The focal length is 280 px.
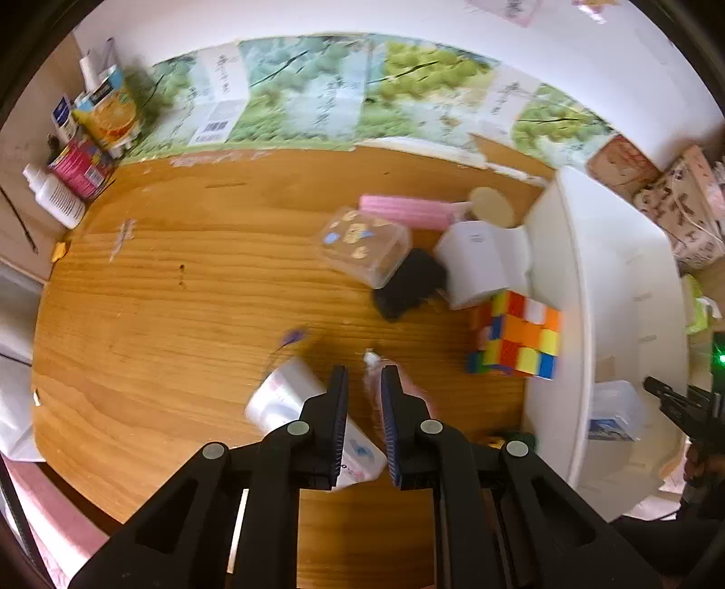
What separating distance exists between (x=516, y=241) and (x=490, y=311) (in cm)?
8.6

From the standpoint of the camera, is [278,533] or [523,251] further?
[523,251]

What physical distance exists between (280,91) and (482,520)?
42.0cm

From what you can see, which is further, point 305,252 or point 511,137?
point 511,137

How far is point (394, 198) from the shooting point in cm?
22.4

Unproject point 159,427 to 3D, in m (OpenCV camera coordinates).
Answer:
(-0.178, 0.109, 0.176)

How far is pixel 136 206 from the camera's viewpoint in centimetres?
22.9

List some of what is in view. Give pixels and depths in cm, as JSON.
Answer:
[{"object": "small pale tube", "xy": [372, 368], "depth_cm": 20.3}, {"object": "colour cube", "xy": [517, 338], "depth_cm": 16.7}, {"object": "wooden table", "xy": [181, 281], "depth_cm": 21.3}]

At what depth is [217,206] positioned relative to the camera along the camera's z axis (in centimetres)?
23.5

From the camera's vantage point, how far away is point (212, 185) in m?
0.241

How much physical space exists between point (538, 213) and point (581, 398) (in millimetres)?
174

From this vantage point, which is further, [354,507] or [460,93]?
[460,93]

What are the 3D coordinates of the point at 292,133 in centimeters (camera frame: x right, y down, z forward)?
(-8.0, -19.1, 26.6)

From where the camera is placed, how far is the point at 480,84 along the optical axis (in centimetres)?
24.1

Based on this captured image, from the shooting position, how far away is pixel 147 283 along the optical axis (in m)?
0.209

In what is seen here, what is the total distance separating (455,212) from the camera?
8.88 inches

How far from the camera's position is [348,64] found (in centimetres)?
23.8

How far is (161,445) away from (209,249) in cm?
18.4
